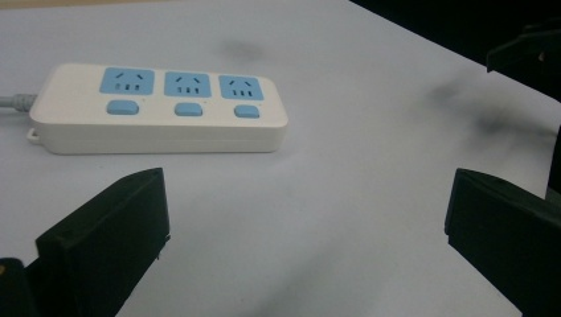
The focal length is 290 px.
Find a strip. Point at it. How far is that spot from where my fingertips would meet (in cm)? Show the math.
Where the fingertips would meet: at (305, 177), depth ~ 11.4 cm
Strip: at (159, 108), depth ~ 19.8 cm
Ahead = object depth - fingertip depth = 19.8 - 11.4 = 8.4 cm
Right of the fingertips ~ -9.3 cm
Down from the fingertips ~ -4.2 cm
Total distance = sqrt(ahead**2 + right**2 + down**2) = sqrt(8.4**2 + (-9.3)**2 + (-4.2)**2) = 13.2 cm
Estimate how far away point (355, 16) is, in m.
0.53
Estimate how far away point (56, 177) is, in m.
0.18
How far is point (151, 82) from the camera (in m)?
0.22
